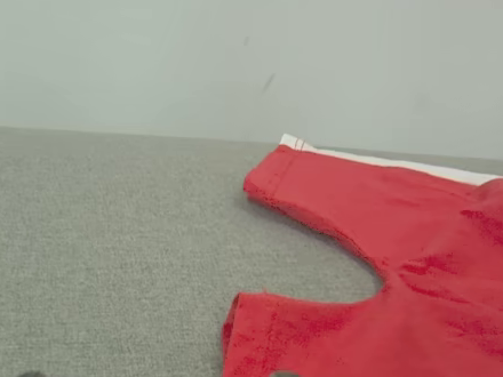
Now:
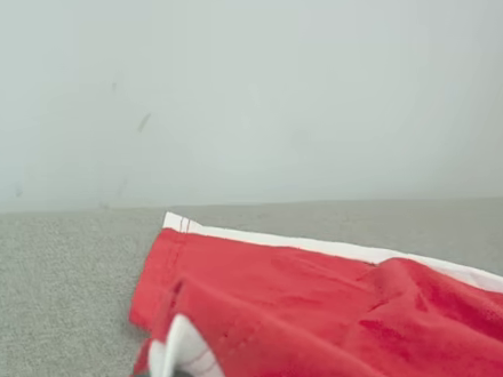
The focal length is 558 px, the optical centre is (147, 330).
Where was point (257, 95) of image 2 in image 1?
[380, 61]
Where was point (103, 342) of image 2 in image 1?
[217, 208]
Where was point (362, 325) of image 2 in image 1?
[463, 214]
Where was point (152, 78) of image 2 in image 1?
[280, 38]
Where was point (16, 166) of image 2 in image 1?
[148, 115]
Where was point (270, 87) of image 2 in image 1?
[394, 54]
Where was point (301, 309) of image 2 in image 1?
[402, 206]
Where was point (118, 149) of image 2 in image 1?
[241, 105]
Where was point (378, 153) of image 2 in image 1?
out of view
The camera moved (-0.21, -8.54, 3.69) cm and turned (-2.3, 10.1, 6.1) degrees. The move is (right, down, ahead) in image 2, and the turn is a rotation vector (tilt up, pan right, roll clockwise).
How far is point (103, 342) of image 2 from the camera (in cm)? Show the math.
Match in image 1: (217, 208)
Lens distortion: small
Corrected for the turn = (217, 208) rotated by (2.3, -10.1, -6.1) degrees = (104, 183)
Shift in y = 183 - 342 = -159 px
Pixels from centre = 183 - 330 = -147 px
Depth = (focal length · move down - pixels from centre · move ahead) / shift = (558 · (-8.54) - (-147) · 3.69) / (-159) = (-4765.32 - (-542.43)) / (-159) = -4222.89 / (-159) = 26.6 cm
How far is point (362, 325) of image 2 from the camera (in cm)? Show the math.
Match in image 1: (463, 214)
Lens distortion: small
Corrected for the turn = (463, 214) rotated by (2.3, -10.1, -6.1) degrees = (332, 174)
Shift in y = 174 - 325 = -151 px
Pixels from centre = 174 - 330 = -156 px
Depth = (focal length · move down - pixels from centre · move ahead) / shift = (558 · (-8.54) - (-156) · 3.69) / (-151) = (-4765.32 - (-575.64)) / (-151) = -4189.68 / (-151) = 27.7 cm
